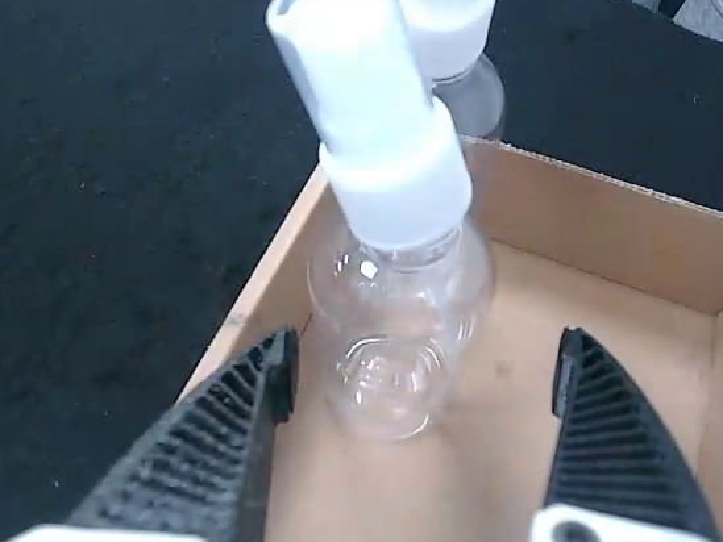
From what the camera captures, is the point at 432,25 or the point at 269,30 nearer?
the point at 432,25

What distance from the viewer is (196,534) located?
0.260 ft

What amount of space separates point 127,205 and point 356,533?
15.9cm

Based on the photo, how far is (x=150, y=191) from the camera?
25.6 cm

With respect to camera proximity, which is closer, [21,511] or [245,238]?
[21,511]

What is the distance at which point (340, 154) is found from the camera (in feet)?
0.32

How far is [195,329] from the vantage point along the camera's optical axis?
0.736 ft

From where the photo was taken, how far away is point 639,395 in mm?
106

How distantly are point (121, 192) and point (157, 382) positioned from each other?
0.09m

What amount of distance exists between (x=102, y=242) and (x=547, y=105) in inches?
7.96

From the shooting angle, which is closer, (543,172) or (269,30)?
(543,172)

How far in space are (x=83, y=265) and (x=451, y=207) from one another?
0.597 feet

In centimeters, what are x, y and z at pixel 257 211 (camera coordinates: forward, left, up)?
(24.9, 4.3, 2.5)

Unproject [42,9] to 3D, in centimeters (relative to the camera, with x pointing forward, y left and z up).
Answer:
(31.4, 16.5, 13.5)

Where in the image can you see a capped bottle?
(399, 291)

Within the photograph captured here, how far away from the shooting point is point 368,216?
0.348 feet

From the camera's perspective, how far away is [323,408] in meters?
0.21

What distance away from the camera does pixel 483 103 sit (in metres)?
0.15
